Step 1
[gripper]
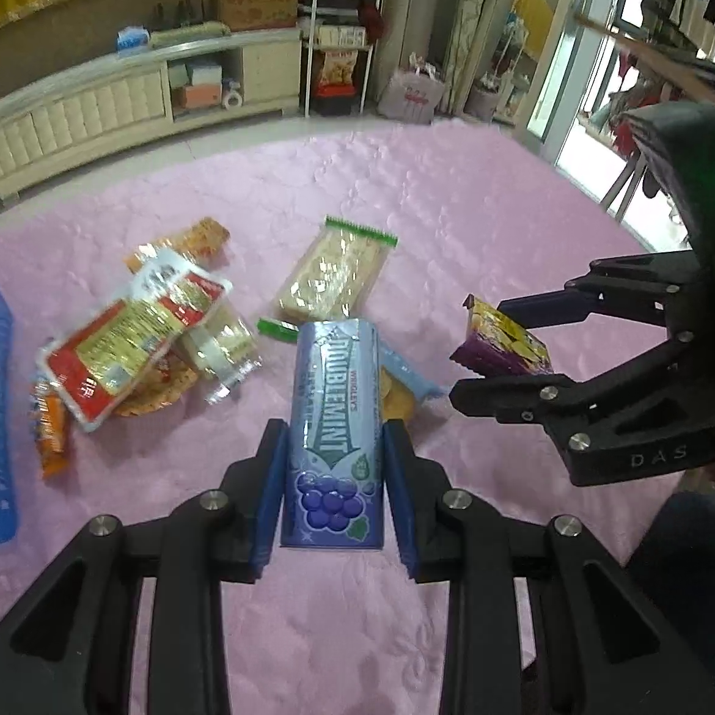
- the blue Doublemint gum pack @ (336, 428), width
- 2.8 cm.
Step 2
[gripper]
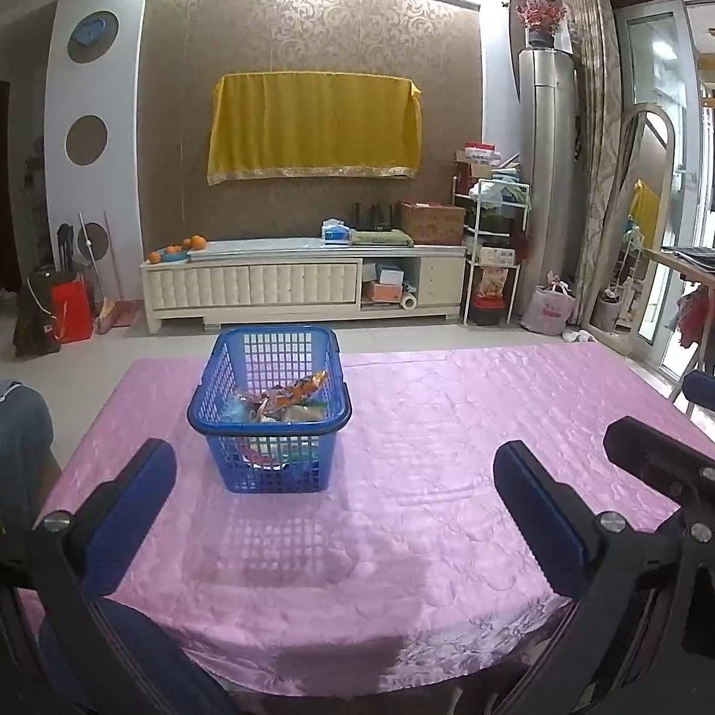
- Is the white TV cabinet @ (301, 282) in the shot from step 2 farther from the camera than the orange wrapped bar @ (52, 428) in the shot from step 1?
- Yes.
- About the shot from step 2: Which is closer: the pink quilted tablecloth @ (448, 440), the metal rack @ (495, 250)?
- The pink quilted tablecloth.
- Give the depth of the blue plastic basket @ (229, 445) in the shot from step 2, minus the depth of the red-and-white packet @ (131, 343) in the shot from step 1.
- 15.2 cm.
